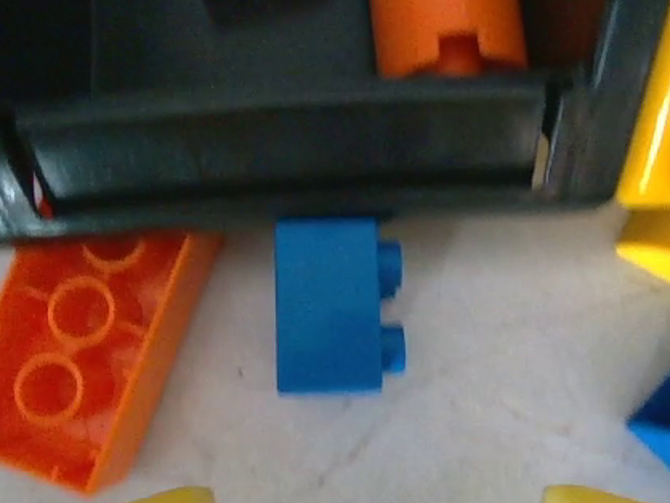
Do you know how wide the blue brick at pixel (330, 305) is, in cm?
1.9 centimeters
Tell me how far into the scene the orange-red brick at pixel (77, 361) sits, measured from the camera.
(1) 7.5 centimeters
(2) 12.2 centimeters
2
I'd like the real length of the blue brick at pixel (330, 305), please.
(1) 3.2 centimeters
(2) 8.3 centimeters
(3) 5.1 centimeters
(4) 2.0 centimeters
1
